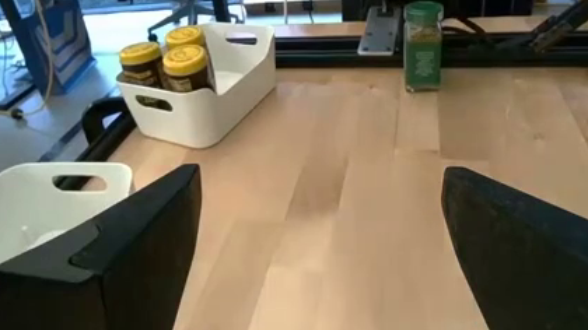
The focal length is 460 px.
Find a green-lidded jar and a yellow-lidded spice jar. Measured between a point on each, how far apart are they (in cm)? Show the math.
Green-lidded jar: at (424, 11), depth ≈ 55.5 cm
Yellow-lidded spice jar: at (185, 62), depth ≈ 49.8 cm
Difference in the image plane ≈ 29.1 cm
Depth difference = 55.5 − 49.8 = 5.7 cm
Total distance = √(difference in the image plane² + depth difference²) = √(29.1² + 5.7²) = 29.7 cm
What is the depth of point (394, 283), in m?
0.349
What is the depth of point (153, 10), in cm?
365.3
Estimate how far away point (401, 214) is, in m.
0.408
